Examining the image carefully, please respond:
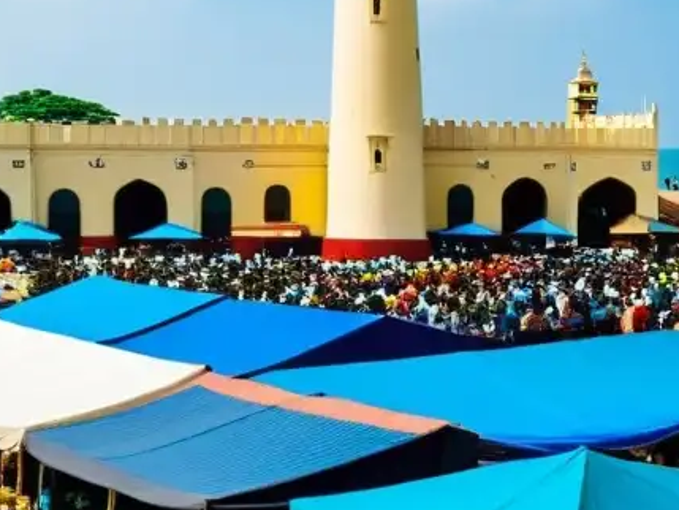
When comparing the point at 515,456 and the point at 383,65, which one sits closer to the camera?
the point at 515,456

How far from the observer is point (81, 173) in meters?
44.8

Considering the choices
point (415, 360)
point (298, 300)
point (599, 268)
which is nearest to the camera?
point (415, 360)

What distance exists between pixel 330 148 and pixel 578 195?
8.16 metres

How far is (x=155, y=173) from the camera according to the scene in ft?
149

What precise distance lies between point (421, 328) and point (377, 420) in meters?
4.94

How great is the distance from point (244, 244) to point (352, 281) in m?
14.2

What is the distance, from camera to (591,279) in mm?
30697

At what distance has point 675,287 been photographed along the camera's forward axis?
29.3 m

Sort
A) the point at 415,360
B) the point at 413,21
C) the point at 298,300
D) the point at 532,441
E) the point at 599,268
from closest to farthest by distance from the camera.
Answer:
the point at 532,441 < the point at 415,360 < the point at 298,300 < the point at 599,268 < the point at 413,21

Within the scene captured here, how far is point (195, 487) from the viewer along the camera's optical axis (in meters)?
11.2

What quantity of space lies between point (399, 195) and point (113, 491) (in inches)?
1213

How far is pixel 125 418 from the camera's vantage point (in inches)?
548

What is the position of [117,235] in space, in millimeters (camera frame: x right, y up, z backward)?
(-6147, 564, -45233)

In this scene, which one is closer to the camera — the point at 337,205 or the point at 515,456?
the point at 515,456

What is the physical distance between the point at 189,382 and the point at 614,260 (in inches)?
915

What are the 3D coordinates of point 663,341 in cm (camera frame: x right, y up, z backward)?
(341, -91, -1647)

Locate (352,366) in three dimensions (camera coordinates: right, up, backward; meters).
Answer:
(0.13, -1.06, -15.11)

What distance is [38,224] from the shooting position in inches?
1738

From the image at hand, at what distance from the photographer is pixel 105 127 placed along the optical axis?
147ft

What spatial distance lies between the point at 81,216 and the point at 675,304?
22.1 meters

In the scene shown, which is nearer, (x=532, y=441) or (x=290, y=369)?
(x=532, y=441)

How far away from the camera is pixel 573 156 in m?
47.4
